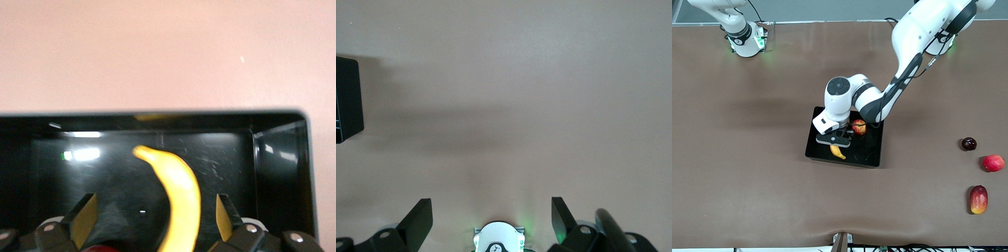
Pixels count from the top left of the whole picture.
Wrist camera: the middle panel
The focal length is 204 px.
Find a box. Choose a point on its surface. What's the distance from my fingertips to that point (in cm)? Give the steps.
Where the fingertips would meet: at (492, 200), depth ≈ 16.4 cm
Box: at (346, 100), depth ≈ 55.6 cm
Forward = object depth - fingertip depth = 55.6 - 16.4 = 39.2 cm
Right of the fingertips ≈ -42.7 cm
Down from the fingertips ≈ -13.2 cm
Distance = sqrt(forward^2 + right^2 + down^2) = sqrt(39.2^2 + (-42.7)^2 + (-13.2)^2) = 59.4 cm
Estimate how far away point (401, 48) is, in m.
0.590
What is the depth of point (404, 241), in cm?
11.1
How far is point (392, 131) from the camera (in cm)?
65.9
